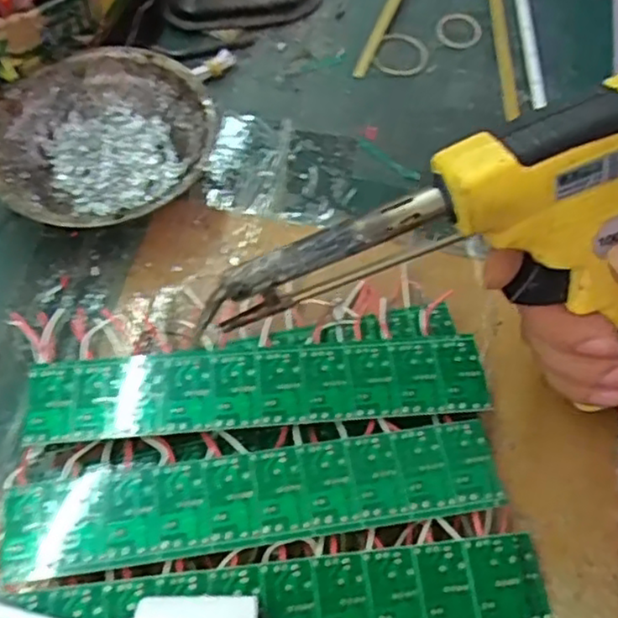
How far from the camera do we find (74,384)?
29.3cm

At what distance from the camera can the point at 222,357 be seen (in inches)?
11.99

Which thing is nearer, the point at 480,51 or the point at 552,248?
the point at 552,248

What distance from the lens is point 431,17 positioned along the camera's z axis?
1.599 ft

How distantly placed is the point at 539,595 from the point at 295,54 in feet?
1.16

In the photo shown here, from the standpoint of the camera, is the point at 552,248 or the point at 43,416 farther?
the point at 43,416

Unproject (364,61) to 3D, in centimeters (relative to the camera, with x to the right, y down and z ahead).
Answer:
(3.6, -16.3, 45.3)

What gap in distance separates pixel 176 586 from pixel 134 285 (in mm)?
165

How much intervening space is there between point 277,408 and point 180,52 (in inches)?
10.92

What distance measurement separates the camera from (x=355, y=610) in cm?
25.9

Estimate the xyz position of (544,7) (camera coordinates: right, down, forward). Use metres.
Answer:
(0.165, -0.212, 0.493)

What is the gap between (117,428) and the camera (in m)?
0.28

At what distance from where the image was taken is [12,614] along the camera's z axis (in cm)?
23.9

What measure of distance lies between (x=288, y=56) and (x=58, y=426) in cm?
29.4

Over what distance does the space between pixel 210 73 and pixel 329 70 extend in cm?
7.9

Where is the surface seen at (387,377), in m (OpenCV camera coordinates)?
(0.035, 0.031, 0.305)

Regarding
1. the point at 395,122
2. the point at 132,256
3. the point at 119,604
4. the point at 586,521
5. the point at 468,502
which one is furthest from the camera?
the point at 395,122

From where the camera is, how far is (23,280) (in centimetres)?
36.0

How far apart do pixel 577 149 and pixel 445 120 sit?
0.21m

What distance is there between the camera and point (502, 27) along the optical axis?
0.48 metres

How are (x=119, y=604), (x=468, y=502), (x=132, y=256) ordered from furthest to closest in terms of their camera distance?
(x=132, y=256), (x=468, y=502), (x=119, y=604)

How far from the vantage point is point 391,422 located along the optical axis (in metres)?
0.30
